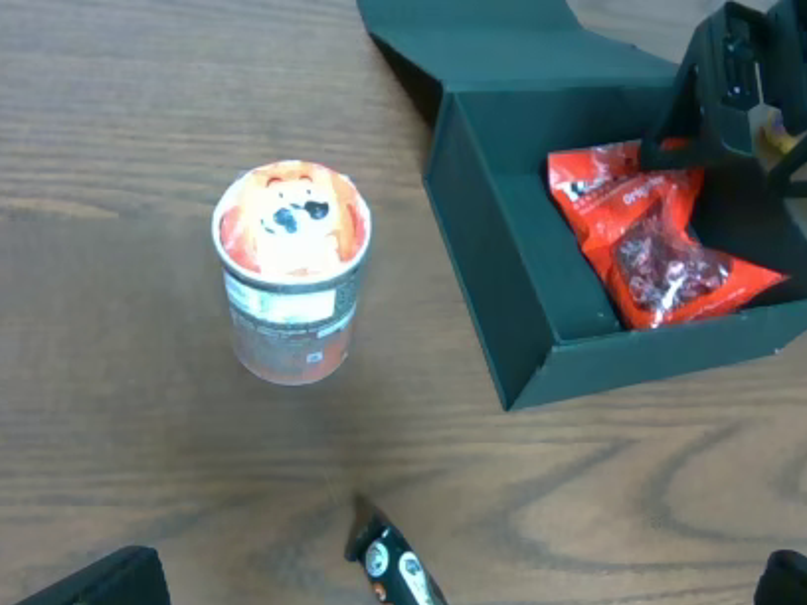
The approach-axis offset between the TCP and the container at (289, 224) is 21.7 centimeters.
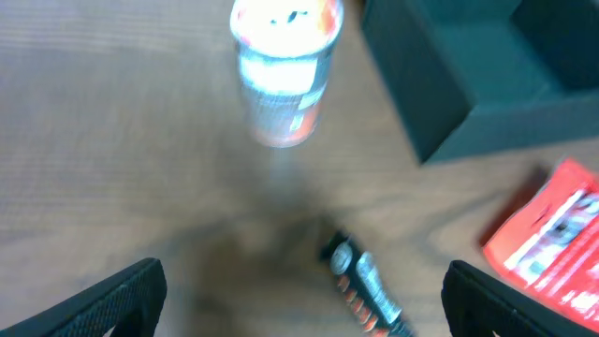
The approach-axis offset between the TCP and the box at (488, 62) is 28.4 centimeters.
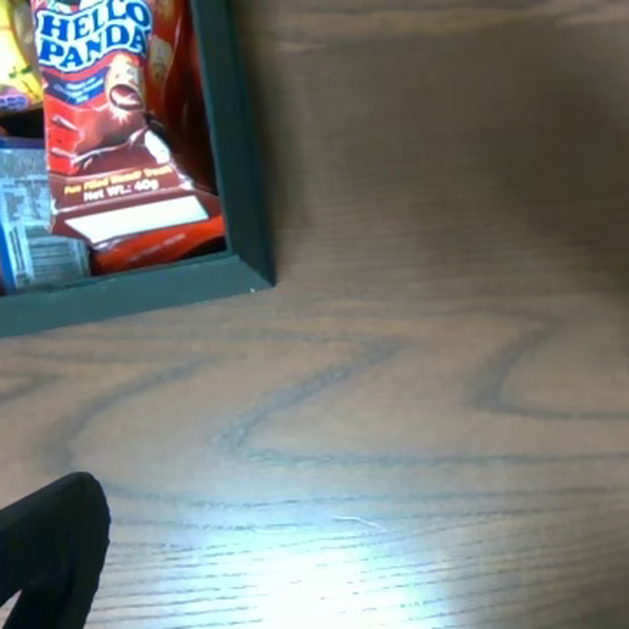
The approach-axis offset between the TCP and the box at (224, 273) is 17.5 centimeters.
